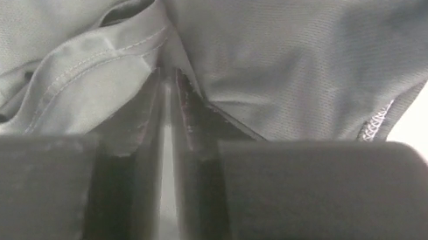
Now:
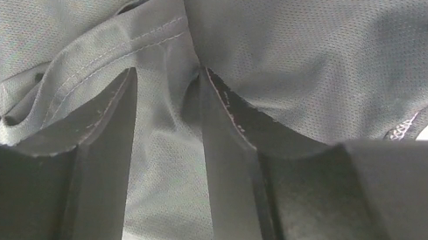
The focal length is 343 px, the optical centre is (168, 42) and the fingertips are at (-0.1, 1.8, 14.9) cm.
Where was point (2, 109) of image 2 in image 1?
out of view
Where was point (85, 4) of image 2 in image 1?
[70, 5]
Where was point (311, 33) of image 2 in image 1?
[282, 30]
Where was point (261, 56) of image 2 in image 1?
[236, 52]
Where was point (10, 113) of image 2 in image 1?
[0, 111]
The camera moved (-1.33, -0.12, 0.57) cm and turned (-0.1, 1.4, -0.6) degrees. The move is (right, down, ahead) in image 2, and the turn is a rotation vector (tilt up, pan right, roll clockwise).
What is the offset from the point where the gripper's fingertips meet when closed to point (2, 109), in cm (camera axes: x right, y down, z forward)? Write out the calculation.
In image 1: out of view, so can't triangulate
Estimated depth ≈ 18.2 cm
Right of the camera = (x - centre x) · depth / focal length = (2 - 168) · 18.2 / 343 = -8.8 cm
Down from the camera = (y - centre y) · depth / focal length = (109 - 42) · 18.2 / 343 = 3.6 cm
From the fingertips = (right, down, depth) - fingertips = (-8.8, 3.6, 18.2) - (-0.1, 1.8, 14.9) = (-8.7, 1.8, 3.3) cm
Between the fingers? no
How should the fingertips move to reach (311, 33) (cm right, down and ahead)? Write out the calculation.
In image 1: (282, 30)
Lens distortion: small
With the camera's turn undone = (282, 30) rotated by (0.1, -1.4, 0.6) degrees = (273, 31)
Disparity in x = 273 - 311 = -38 px
Pixels from centre = 273 - 168 = 105 px
Depth = (focal length · move right - pixels from centre · move ahead) / disparity = (343 · (-1.33) - 105 · 0.57) / (-38) = (-456.19 - 59.85) / (-38) = -516.04 / (-38) = 13.6 cm
Right of the camera = (x - centre x) · depth / focal length = (311 - 168) · 13.6 / 343 = 5.7 cm
Down from the camera = (y - centre y) · depth / focal length = (33 - 42) · 13.6 / 343 = -0.4 cm
From the fingertips = (right, down, depth) - fingertips = (5.7, -0.4, 13.6) - (-0.1, 1.8, 14.9) = (5.8, -2.2, -1.3) cm
Between the fingers? no
